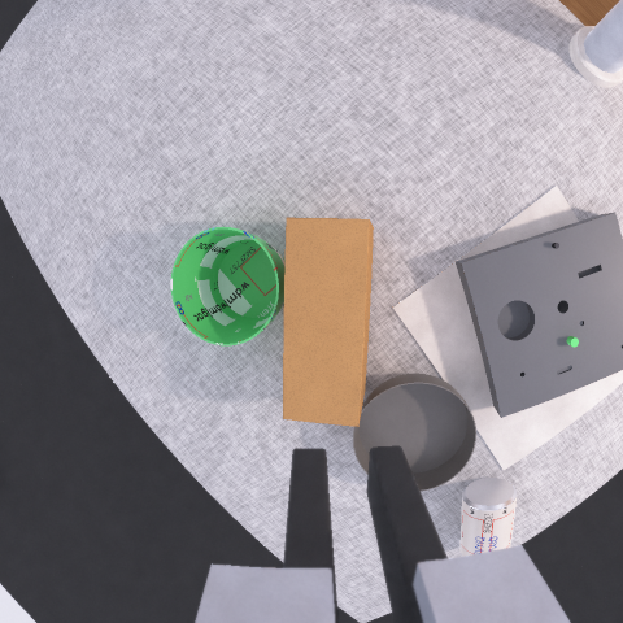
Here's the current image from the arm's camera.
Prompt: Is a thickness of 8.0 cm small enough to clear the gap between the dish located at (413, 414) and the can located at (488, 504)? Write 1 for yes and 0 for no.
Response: 0

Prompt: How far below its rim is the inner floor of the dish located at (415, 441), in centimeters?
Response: Approximately 4.0 cm

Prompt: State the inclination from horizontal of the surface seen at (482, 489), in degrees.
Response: Approximately 90°

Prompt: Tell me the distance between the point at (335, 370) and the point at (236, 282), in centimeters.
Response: Approximately 19.0 cm

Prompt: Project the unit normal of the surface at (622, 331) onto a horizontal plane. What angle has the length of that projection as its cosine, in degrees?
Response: Approximately 90°

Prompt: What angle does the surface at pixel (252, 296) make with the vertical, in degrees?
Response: Approximately 90°

